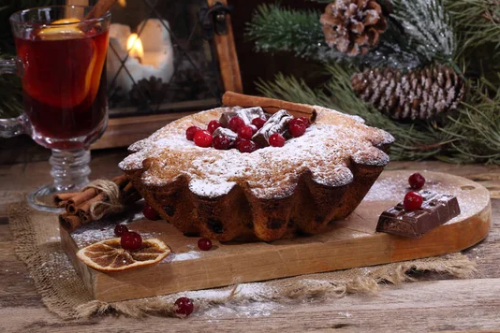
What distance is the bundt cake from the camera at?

~30.7 in

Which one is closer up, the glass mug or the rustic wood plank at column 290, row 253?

the rustic wood plank

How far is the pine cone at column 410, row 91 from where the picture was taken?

~39.4 in

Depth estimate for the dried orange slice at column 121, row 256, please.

~30.4 in

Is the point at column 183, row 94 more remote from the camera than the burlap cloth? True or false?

true

